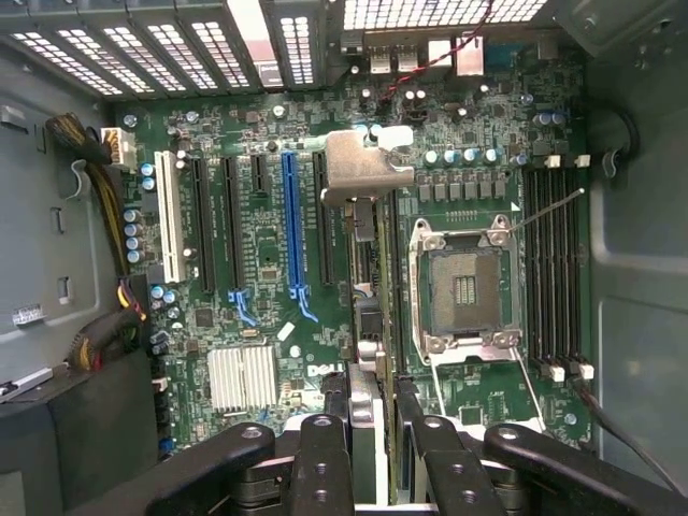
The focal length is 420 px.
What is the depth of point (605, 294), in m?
0.286
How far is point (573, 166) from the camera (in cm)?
27.7
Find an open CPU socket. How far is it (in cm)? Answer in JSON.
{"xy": [462, 284], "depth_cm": 29.4}
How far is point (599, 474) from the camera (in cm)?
8.9
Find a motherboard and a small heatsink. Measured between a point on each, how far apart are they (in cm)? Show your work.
Motherboard: pixel (270, 291), depth ≈ 29.3 cm
Small heatsink: pixel (244, 376), depth ≈ 28.7 cm
Gap in the image plane ≈ 6.0 cm
Depth gap = 29.3 − 28.7 = 0.6 cm
Distance = √(gap in the image plane² + depth gap²) = √(6.0² + 0.6²) = 6.0 cm
